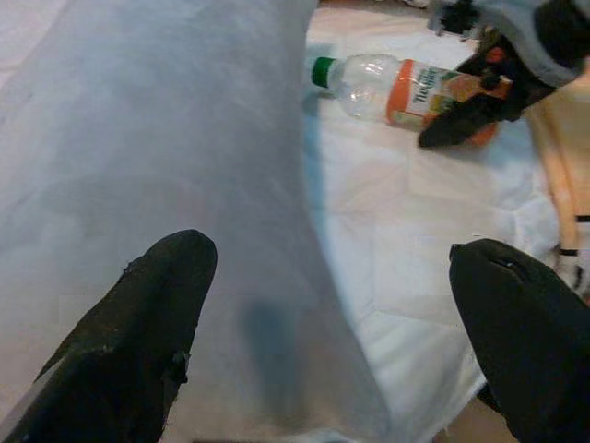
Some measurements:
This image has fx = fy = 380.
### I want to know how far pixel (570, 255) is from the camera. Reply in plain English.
That's 13.4 inches.

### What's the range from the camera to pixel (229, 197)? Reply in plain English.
Its depth is about 6.9 inches.

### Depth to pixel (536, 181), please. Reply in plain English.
I'd say 13.6 inches.

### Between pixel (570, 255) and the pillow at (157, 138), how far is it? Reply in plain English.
I'd say 14.2 inches.

